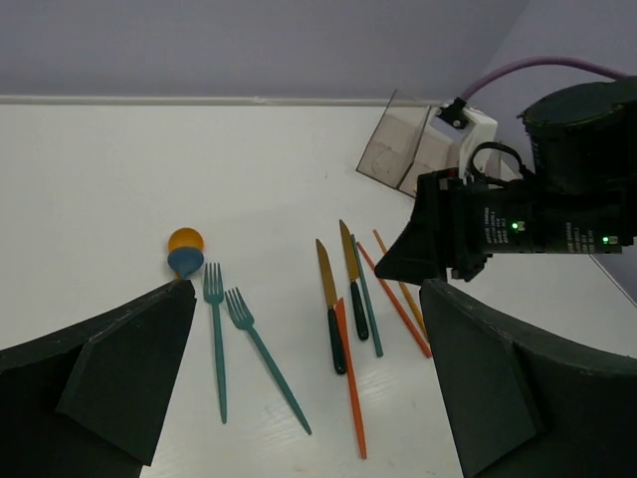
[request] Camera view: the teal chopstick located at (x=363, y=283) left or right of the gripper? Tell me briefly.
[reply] Easy: right.
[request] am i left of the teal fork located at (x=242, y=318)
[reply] No.
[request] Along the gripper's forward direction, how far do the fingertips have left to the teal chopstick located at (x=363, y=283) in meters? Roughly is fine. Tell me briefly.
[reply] Looks like 0.21 metres.
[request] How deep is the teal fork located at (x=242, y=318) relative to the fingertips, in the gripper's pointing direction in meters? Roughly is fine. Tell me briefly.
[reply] 0.13 metres.
